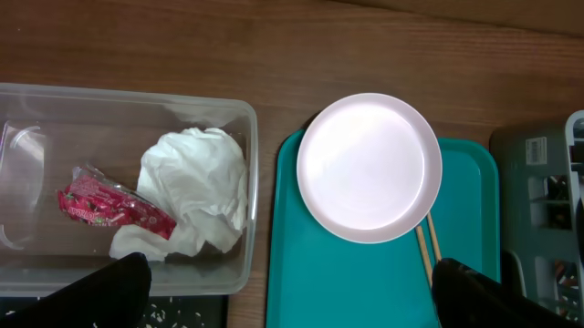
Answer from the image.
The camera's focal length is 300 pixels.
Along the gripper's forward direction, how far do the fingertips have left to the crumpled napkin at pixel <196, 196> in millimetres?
222
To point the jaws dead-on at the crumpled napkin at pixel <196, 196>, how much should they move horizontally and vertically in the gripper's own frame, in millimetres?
left by 112 and down by 112
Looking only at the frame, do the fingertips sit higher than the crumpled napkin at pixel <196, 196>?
no
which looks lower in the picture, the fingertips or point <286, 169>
the fingertips
